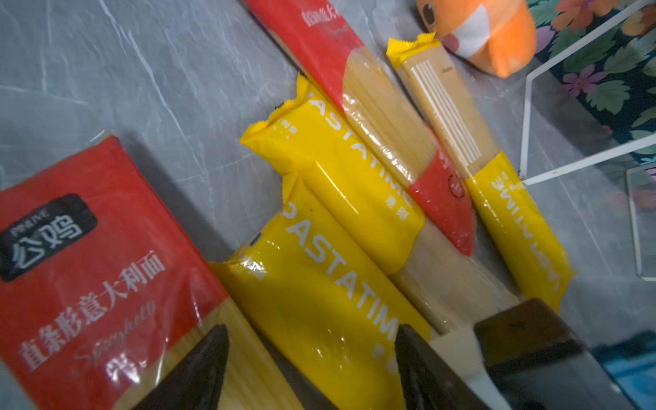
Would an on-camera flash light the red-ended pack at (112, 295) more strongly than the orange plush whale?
yes
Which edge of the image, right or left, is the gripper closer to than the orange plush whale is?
left
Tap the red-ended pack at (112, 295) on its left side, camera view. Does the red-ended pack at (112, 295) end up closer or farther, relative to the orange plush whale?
closer
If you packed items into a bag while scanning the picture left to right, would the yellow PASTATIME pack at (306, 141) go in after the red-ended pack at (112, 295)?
yes
